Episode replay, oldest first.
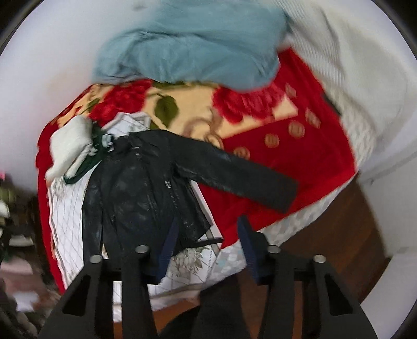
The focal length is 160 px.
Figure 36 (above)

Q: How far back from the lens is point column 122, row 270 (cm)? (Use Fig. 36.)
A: Roughly 5.8 centimetres
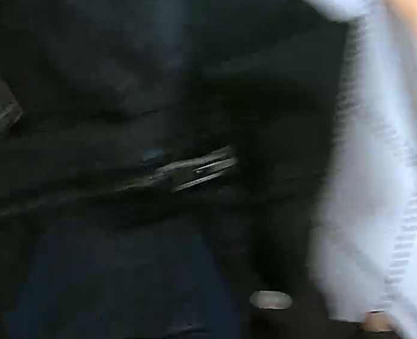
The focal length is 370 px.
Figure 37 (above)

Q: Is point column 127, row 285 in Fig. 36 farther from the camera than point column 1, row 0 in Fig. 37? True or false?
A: False
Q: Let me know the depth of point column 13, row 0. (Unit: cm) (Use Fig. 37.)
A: Roughly 15.9 centimetres
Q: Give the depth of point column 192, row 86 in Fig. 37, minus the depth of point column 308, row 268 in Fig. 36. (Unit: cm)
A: 9.7 centimetres
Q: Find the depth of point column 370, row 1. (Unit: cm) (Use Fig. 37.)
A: Roughly 16.4 centimetres
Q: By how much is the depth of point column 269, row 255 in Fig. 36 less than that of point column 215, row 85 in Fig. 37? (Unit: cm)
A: 8.7 centimetres
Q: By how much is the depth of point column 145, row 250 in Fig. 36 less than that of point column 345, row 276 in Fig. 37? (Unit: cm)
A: 9.6 centimetres
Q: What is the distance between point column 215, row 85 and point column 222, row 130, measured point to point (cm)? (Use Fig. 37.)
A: Roughly 2.0 centimetres
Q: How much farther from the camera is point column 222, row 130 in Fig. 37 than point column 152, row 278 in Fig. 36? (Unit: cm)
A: 8.9 centimetres
